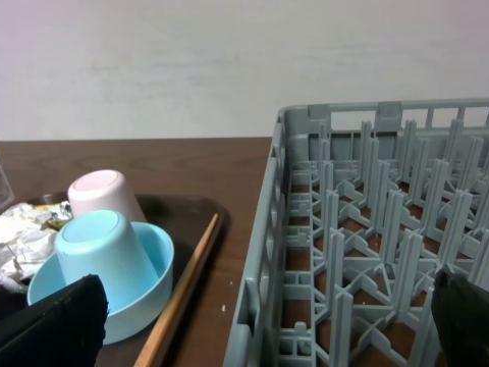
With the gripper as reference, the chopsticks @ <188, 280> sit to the left.
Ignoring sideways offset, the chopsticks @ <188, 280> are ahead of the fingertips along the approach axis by 165 millimetres.
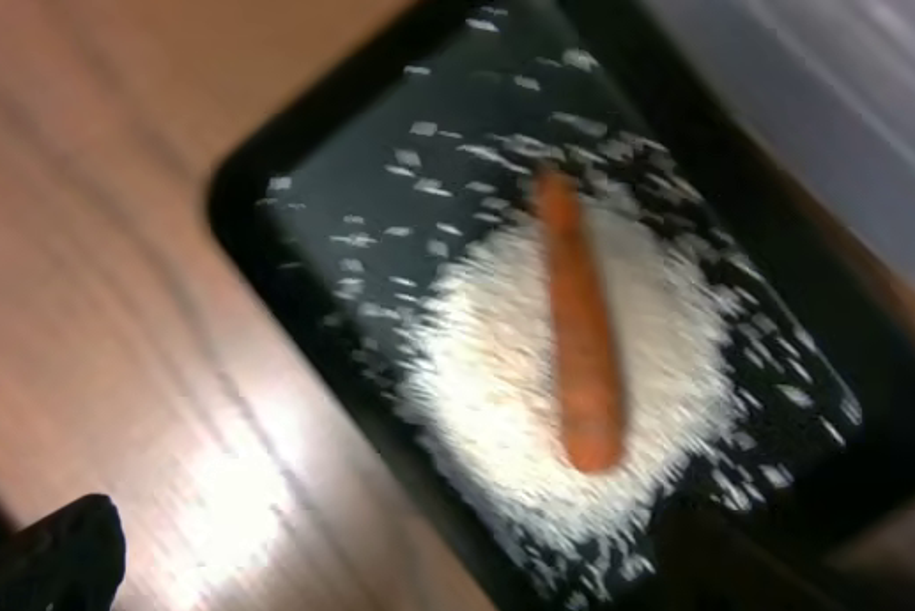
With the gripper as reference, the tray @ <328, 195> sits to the left.
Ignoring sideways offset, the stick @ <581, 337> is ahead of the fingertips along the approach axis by 137 millimetres.
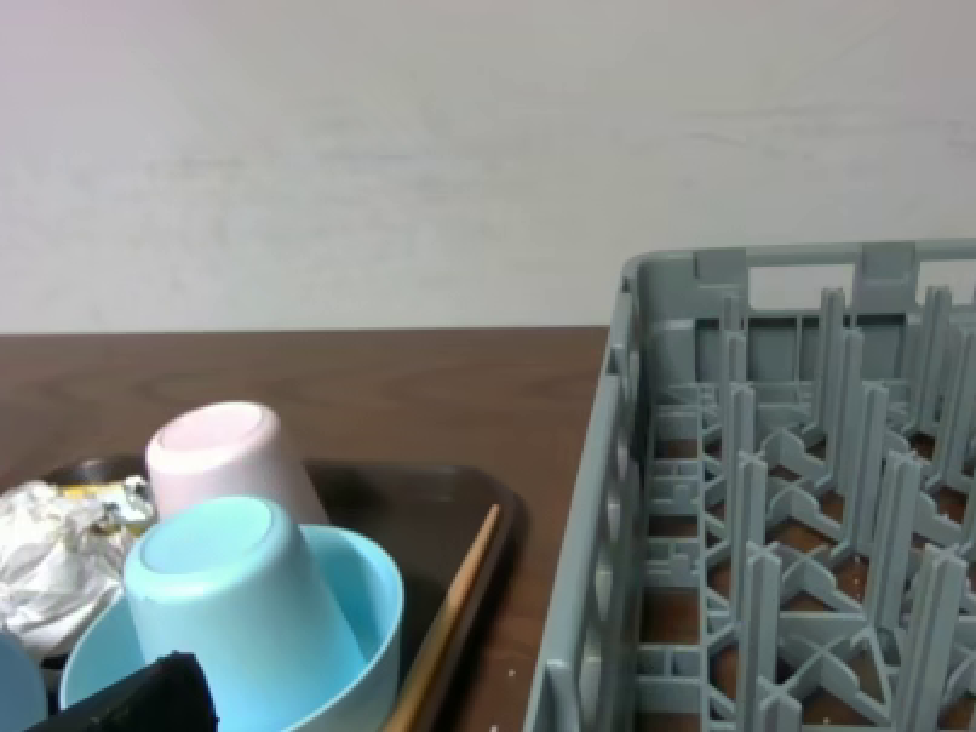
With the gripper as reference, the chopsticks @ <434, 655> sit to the left.
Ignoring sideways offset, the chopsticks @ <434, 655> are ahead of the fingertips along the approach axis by 169 millimetres.
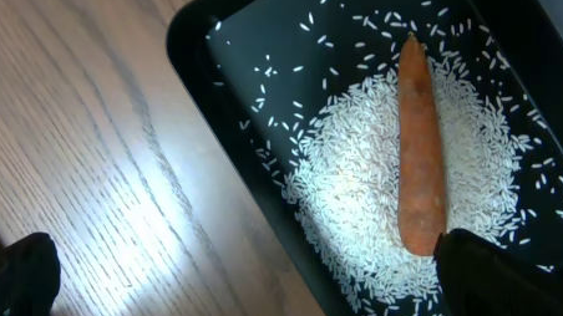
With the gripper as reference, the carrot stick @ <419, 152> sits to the right.
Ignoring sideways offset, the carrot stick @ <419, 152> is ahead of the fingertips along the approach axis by 129 millimetres.
